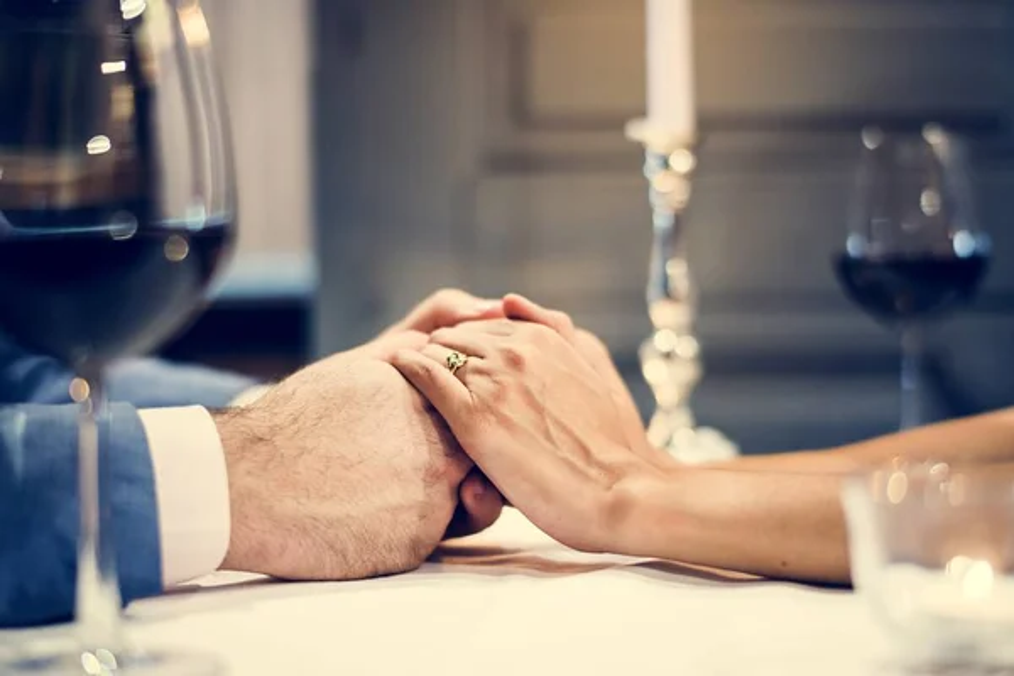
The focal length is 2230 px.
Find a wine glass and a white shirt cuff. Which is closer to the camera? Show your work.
Wine glass: pixel (913, 240), depth ≈ 132.7 cm
White shirt cuff: pixel (188, 490), depth ≈ 93.9 cm
Depths: 93.9 < 132.7
Closer: white shirt cuff
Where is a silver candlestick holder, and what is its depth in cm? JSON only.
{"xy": [671, 303], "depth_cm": 123.6}
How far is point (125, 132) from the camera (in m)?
0.708
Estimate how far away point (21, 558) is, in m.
0.897
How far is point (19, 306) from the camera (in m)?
0.721
